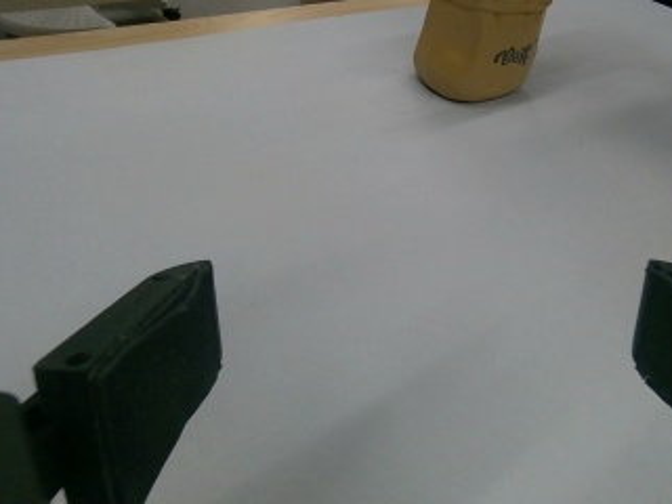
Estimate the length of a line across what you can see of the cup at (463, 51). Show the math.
Physical span ~ 8.3 cm
Edge pixels: (414, 51), (536, 51)
Apparent span = 536 - 414 = 122 px
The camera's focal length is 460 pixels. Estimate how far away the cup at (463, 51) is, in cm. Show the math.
Distance from the camera = focal length * physical span / apparent span = 460 * 8.3 / 122 = 31.3 cm
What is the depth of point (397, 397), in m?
0.157
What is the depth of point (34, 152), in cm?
23.5
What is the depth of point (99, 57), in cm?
31.6
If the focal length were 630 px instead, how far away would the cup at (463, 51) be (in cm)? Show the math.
Distance from the camera = focal length * physical span / apparent span = 630 * 8.3 / 122 = 42.9 cm
